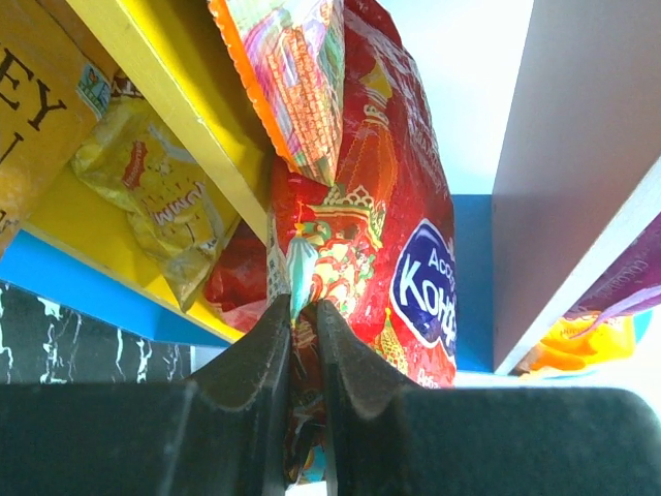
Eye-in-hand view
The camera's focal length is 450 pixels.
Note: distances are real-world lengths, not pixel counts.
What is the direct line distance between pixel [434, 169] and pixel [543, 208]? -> That's roughly 8.2 cm.
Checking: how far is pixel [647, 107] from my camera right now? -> Approximately 12.6 cm.
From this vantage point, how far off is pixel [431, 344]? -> The depth is 18.8 cm.
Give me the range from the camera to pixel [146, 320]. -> 51.4 cm.
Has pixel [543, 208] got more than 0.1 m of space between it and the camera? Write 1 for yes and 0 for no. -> 1
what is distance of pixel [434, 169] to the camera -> 20.7 cm from the camera.
